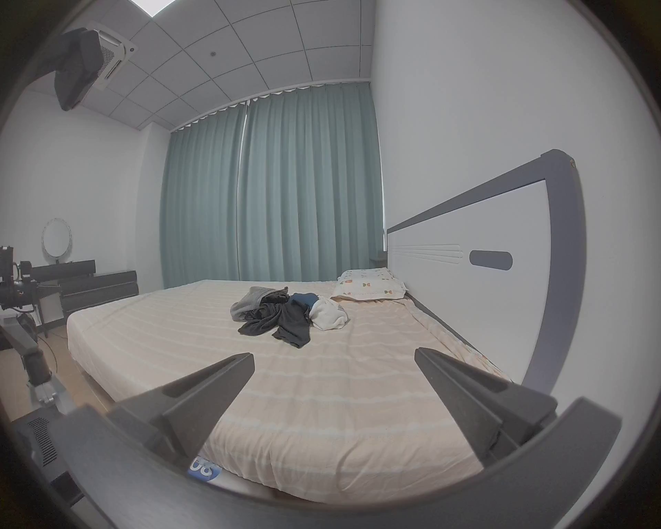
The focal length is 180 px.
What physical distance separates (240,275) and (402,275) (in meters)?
1.826

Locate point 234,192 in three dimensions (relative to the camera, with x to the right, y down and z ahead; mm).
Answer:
(-1180, -902, 1949)

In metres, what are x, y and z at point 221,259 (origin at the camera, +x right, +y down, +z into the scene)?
(-1.371, -0.070, 2.039)

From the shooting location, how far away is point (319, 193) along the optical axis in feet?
6.118

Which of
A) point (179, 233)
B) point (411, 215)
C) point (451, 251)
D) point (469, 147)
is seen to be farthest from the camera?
point (179, 233)

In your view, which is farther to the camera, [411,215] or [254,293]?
[411,215]

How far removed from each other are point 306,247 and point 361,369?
5.349ft

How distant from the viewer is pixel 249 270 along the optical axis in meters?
2.020

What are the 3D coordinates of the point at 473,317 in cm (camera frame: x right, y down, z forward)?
(38.8, 14.2, 38.9)

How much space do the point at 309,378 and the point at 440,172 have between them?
0.795m

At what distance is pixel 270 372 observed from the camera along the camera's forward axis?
390 mm

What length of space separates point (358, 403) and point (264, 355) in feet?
0.989

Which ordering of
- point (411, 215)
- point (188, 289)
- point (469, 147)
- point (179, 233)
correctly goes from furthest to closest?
point (179, 233) > point (188, 289) > point (411, 215) > point (469, 147)

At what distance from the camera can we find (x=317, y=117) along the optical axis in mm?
1782

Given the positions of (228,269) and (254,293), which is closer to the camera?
(254,293)

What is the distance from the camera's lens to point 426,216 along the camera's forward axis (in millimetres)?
715

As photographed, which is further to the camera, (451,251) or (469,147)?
(451,251)

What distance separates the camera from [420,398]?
277 millimetres

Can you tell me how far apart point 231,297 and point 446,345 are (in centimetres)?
119.7

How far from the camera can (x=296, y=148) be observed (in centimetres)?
183.9

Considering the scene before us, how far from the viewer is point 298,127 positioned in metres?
1.813

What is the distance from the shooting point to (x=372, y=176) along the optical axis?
1805mm

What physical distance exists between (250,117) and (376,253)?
2429 millimetres
